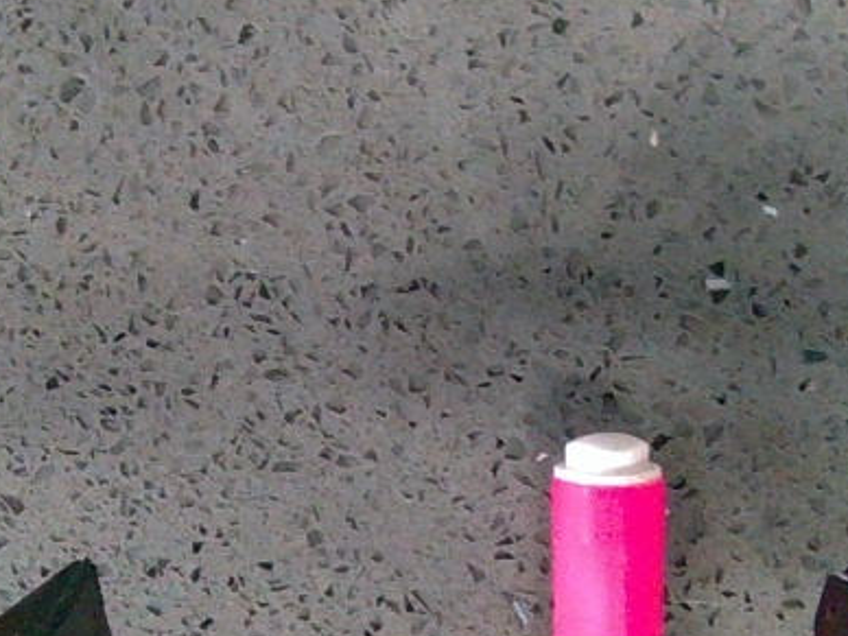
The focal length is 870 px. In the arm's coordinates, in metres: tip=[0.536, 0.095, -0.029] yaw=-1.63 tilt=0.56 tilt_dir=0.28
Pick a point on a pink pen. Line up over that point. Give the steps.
Pink pen: at (608, 488)
Spot straight below the gripper: (470, 541)
Offset right in the picture ≈ 0.019 m
Offset up in the picture ≈ 0.010 m
Picture right, in the arm's axes = (cos(yaw), sin(yaw)) = (cos(-1.63), sin(-1.63)) = (-0.059, -0.998)
Picture up, in the arm's axes = (-sin(yaw), cos(yaw)) = (0.998, -0.059)
Move = offset right · picture right + offset up · picture up = 0.019 · (-0.059, -0.998) + 0.010 · (0.998, -0.059) = (0.009, -0.020) m
Goal = tip + move = (0.536, 0.095) + (0.009, -0.020) = (0.545, 0.075) m
Length of the move = √(0.009² + (-0.020)²) = 0.022 m
Already lined up (within 0.02 m)? 0.022 ≥ 0.02, so no
